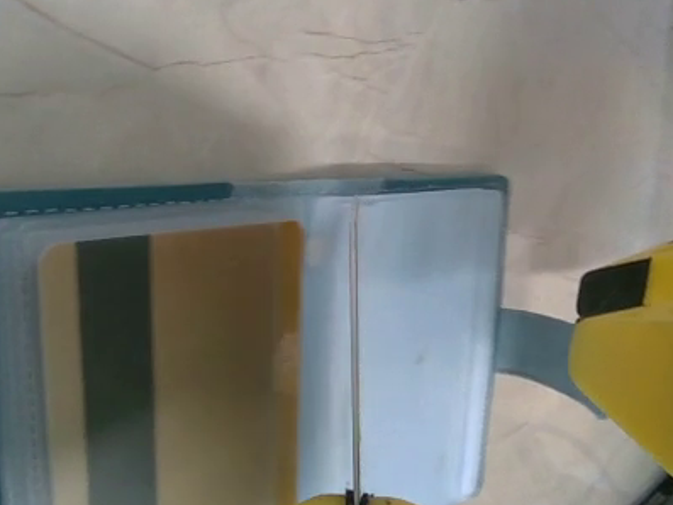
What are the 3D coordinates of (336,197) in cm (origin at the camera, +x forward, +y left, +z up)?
(14.4, 0.0, 1.2)

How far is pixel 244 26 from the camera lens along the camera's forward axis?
0.421 feet

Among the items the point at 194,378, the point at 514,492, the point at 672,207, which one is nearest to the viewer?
the point at 194,378

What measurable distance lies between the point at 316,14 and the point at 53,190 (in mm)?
66

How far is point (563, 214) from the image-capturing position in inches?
9.37

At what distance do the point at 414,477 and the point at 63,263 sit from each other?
0.394ft

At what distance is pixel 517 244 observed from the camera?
21.8cm

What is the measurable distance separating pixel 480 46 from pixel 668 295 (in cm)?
9.6

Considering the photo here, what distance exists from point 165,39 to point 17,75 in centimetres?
2.6

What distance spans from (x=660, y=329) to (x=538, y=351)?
0.235 ft

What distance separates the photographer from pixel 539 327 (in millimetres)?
199

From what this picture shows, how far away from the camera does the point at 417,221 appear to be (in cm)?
16.4

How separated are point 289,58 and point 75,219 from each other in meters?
0.056

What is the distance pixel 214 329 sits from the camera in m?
0.122

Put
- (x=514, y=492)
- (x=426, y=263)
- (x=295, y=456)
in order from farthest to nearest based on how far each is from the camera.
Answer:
(x=514, y=492) > (x=426, y=263) > (x=295, y=456)

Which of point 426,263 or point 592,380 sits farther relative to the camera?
point 426,263

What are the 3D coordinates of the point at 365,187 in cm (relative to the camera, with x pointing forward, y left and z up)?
(15.5, -0.7, 1.5)

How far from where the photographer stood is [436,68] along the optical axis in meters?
0.172

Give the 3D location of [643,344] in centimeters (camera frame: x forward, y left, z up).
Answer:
(13.4, -6.3, -1.9)

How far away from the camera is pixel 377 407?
0.166 meters

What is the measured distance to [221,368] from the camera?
0.407 feet

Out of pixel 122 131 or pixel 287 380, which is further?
pixel 287 380

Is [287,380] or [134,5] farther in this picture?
[287,380]
